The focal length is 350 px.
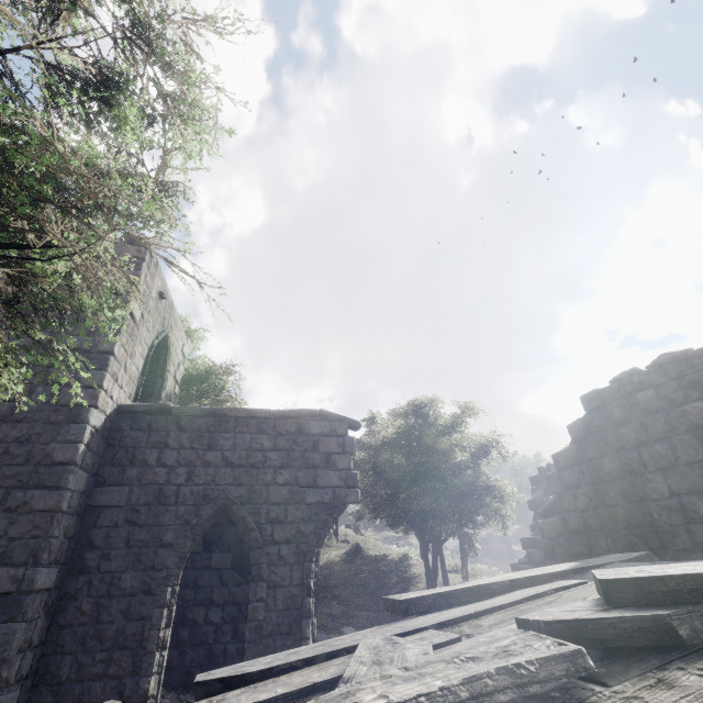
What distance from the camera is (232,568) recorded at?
33.4 ft

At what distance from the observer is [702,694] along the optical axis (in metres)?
1.16

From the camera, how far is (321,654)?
235cm

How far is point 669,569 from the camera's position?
1.89 meters

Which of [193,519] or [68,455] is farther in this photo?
[193,519]

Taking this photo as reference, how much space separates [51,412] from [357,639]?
786 centimetres

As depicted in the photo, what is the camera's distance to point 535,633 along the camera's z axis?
1615mm

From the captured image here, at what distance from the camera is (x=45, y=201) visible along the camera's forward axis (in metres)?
1.46

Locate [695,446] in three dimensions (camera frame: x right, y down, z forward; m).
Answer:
(5.37, 1.48, 5.48)

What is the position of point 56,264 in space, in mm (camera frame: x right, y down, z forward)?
(-1832, -542, 2184)

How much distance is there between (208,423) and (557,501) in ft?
27.8

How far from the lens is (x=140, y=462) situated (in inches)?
321

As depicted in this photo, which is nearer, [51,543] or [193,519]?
[51,543]

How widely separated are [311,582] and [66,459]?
5.62 meters

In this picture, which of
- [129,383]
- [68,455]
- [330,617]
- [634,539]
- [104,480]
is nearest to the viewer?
[634,539]

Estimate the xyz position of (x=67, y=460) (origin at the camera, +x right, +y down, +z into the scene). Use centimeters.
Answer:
(-554, 213, 686)

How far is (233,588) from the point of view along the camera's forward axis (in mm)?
9695

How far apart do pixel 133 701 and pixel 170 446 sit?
4.55 metres

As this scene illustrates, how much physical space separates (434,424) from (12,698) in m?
17.1

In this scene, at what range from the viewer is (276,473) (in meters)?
8.67

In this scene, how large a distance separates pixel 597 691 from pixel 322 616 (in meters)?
19.4

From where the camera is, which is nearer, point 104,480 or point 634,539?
point 634,539

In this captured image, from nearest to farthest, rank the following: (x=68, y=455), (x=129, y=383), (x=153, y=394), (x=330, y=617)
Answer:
(x=68, y=455) < (x=129, y=383) < (x=153, y=394) < (x=330, y=617)
